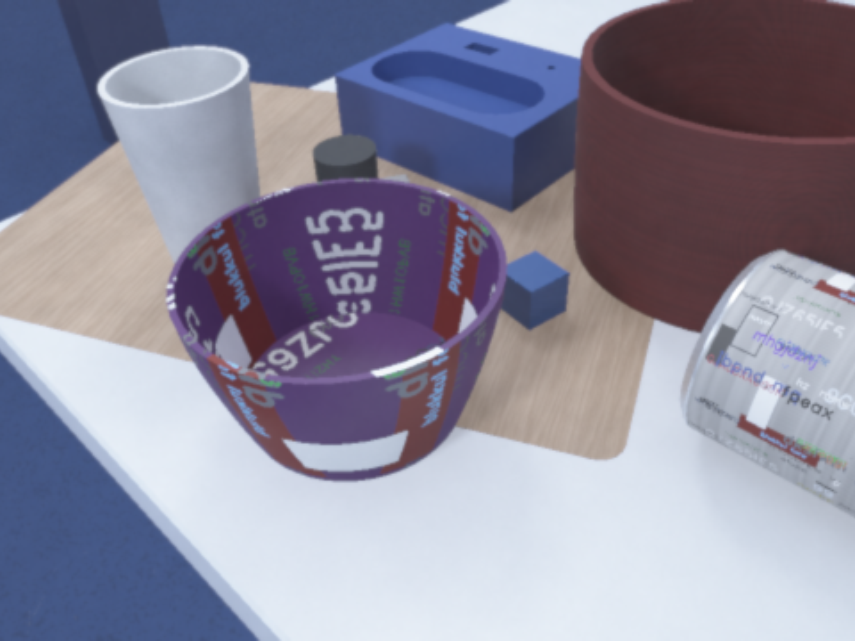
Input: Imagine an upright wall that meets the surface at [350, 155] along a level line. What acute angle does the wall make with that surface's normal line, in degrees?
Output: 2
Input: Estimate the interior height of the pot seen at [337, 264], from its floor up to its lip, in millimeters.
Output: 62
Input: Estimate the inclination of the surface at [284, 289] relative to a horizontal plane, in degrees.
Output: 75
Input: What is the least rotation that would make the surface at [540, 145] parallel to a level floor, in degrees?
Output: 90
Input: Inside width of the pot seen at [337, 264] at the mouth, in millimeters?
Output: 121
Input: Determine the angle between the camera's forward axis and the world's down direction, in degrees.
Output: 50
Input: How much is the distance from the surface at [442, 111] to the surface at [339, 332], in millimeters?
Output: 154
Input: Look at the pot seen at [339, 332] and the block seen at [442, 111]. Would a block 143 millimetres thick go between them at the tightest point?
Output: no
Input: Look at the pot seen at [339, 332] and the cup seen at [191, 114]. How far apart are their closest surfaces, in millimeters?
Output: 36
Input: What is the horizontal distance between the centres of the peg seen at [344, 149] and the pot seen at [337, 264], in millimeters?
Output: 120
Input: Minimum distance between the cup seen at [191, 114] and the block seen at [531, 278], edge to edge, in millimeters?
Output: 124
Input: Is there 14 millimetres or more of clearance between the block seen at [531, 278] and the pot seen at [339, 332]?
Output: yes
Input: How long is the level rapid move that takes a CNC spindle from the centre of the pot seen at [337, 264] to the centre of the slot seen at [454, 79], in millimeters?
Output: 220
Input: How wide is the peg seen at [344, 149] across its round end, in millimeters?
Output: 32
